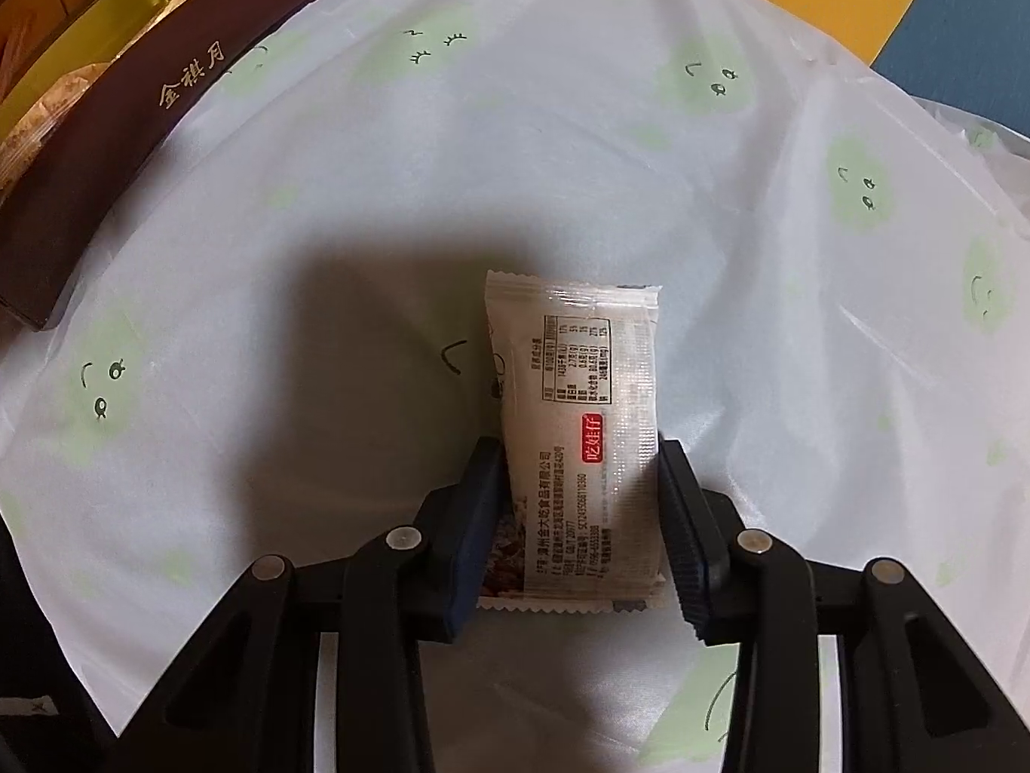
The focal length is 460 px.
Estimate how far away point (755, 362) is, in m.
0.139
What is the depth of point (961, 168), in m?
0.218
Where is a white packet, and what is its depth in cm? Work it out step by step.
Position in the image: (573, 348)
Edges: (504, 440), (656, 443)
Apparent size = √((656 - 504)² + (443 - 440)²) = 152 px
Actual size ≈ 3.7 cm
Depth = focal length × actual size / apparent size = 460 × 3.7 / 152 = 11.2 cm
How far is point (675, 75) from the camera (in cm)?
18.8
